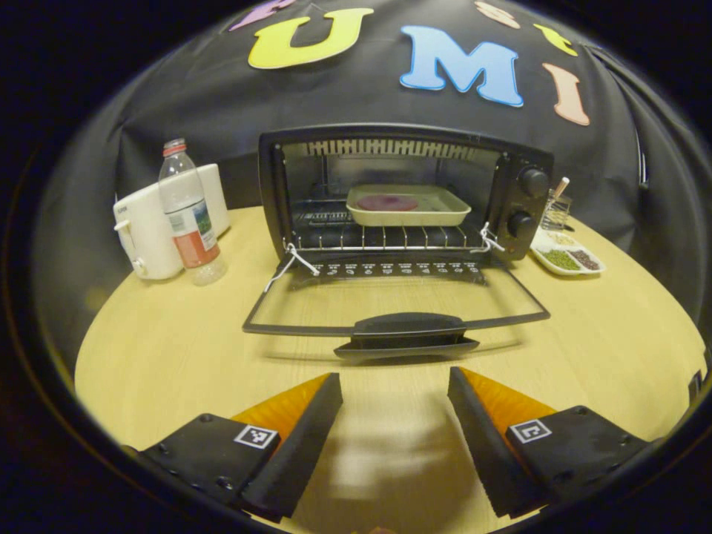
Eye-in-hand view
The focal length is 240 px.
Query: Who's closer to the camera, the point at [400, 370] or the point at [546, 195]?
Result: The point at [400, 370].
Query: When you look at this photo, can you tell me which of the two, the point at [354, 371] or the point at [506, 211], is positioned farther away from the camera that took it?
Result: The point at [506, 211].
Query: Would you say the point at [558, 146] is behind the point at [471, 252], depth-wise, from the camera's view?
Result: Yes.
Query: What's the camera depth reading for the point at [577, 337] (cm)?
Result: 18.0cm.
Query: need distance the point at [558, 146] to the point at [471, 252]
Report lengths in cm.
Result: 64.5cm.
